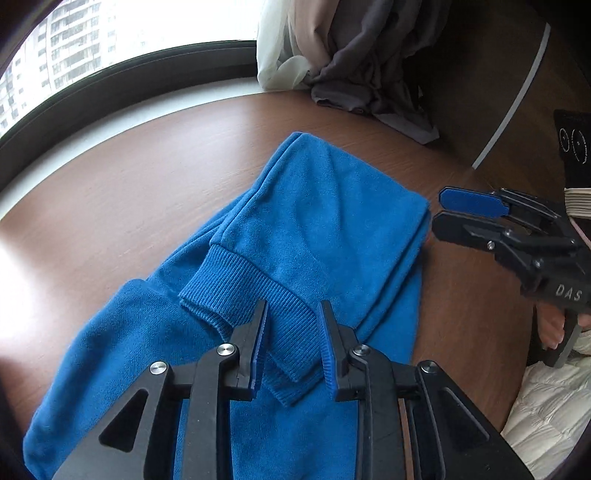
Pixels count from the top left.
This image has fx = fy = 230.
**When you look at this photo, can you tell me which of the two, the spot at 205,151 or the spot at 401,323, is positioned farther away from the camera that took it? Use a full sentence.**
Of the spot at 205,151 and the spot at 401,323, the camera is farther from the spot at 205,151.

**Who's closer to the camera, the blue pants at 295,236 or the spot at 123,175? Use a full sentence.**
Looking at the blue pants at 295,236 and the spot at 123,175, the camera sits closer to the blue pants at 295,236.

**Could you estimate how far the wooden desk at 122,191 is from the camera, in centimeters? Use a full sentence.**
The camera is separated from the wooden desk at 122,191 by 17.2 centimeters.

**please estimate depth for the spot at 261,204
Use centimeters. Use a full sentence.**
The depth at the spot at 261,204 is 15.9 centimeters.

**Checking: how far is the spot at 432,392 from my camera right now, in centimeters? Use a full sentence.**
Judging by eye, the spot at 432,392 is 5.2 centimeters from the camera.

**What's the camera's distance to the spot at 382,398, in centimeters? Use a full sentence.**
Relative to the camera, the spot at 382,398 sits at a depth of 5.3 centimeters.

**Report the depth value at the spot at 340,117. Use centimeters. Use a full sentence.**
The spot at 340,117 appears at a camera distance of 33.9 centimeters.

